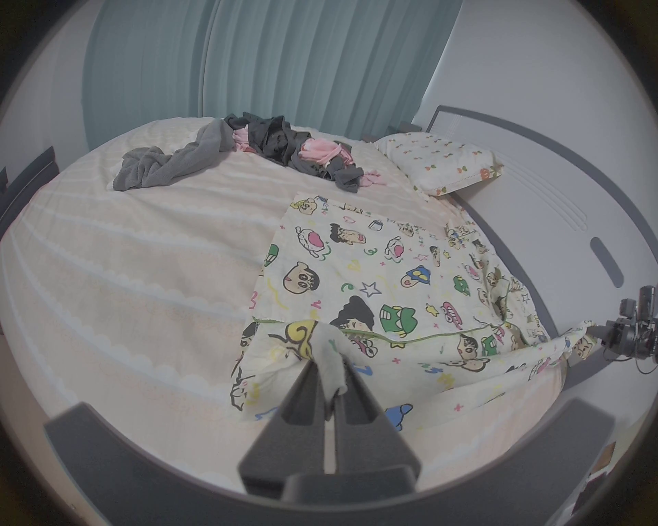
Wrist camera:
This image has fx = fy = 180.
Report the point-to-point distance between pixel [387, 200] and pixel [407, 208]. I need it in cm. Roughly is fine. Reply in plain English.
The direct distance between pixel [387, 200] and pixel [407, 208] works out to 6 cm.
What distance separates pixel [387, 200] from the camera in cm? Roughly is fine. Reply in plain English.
Measured from the camera, pixel [387, 200] is 44 cm away.
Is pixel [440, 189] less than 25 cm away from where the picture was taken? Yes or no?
No
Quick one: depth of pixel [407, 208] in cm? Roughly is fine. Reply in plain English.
Measured from the camera, pixel [407, 208] is 44 cm away.
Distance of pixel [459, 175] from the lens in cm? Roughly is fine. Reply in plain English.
The distance from the camera to pixel [459, 175] is 54 cm.
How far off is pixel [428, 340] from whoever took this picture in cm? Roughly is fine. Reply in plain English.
In camera coordinates, pixel [428, 340] has a depth of 17 cm.
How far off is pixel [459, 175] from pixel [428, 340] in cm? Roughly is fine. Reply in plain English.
The segment joining pixel [428, 340] and pixel [459, 175] has a length of 68 cm.
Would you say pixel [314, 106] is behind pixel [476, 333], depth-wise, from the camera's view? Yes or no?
Yes
